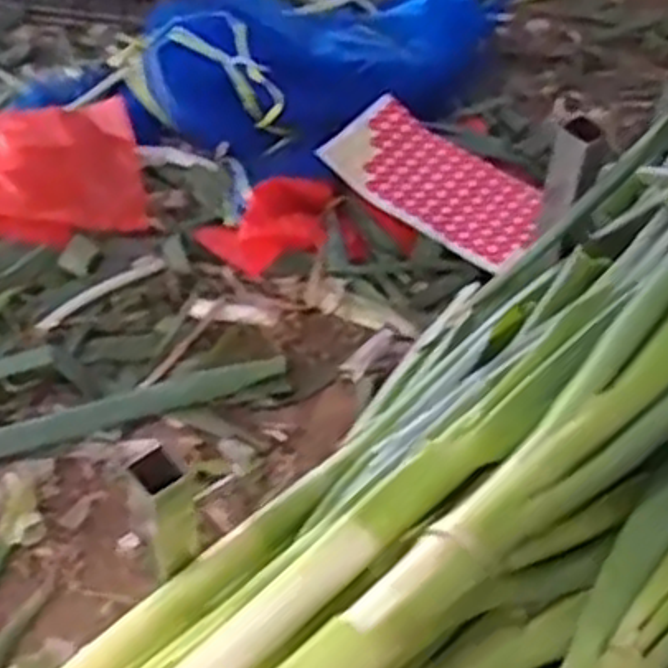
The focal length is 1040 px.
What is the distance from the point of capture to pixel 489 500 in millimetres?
458

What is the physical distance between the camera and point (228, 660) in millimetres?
485

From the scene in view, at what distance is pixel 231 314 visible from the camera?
1.236m

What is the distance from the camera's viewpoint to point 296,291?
1264 mm

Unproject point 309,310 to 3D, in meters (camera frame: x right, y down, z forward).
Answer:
(-0.030, -0.028, 1.255)

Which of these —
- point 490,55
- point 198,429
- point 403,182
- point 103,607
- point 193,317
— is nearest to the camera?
point 103,607

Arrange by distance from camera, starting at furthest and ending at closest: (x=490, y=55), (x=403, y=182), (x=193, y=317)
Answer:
(x=490, y=55) > (x=403, y=182) > (x=193, y=317)

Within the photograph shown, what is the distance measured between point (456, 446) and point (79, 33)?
1386 mm

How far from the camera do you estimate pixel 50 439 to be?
42.55 inches

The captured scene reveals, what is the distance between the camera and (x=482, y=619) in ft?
1.590

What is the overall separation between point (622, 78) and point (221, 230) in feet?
2.625

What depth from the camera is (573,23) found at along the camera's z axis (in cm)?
175.8

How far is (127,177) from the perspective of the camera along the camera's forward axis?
131.4 cm

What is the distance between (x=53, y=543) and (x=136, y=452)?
5.18 inches

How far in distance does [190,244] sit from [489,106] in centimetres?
52.1

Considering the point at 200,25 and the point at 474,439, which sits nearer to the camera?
the point at 474,439

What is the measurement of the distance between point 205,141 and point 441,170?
1.058ft

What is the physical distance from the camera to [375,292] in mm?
1251

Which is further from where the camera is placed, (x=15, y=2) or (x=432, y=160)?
(x=15, y=2)

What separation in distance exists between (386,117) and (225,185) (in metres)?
0.251

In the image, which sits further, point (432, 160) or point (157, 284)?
point (432, 160)

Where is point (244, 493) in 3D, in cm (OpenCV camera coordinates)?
(-9.1, 16.3, 105.9)

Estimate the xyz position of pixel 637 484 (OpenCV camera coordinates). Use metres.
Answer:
(0.143, 0.071, 0.487)
